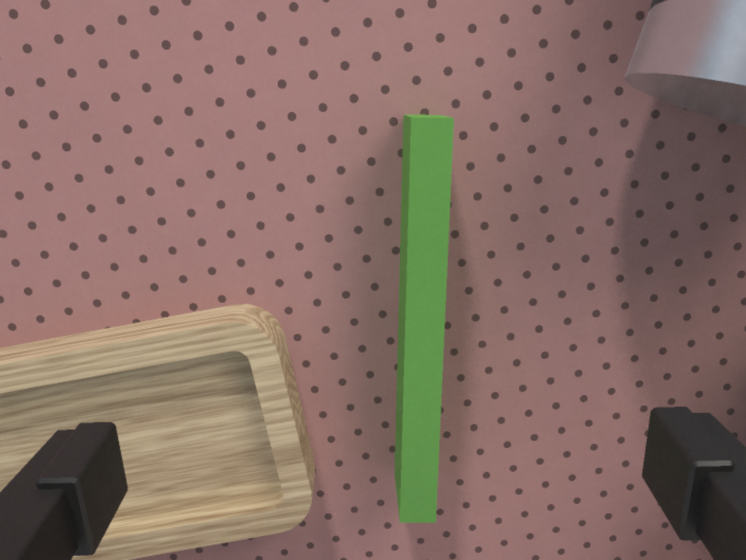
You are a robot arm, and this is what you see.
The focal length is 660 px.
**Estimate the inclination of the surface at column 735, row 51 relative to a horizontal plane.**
53°

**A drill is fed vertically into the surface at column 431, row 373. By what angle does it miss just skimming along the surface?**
90°

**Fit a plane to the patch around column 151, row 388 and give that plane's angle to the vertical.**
90°

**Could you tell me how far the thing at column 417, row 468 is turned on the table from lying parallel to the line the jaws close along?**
88°

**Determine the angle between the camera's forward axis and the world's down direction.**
16°

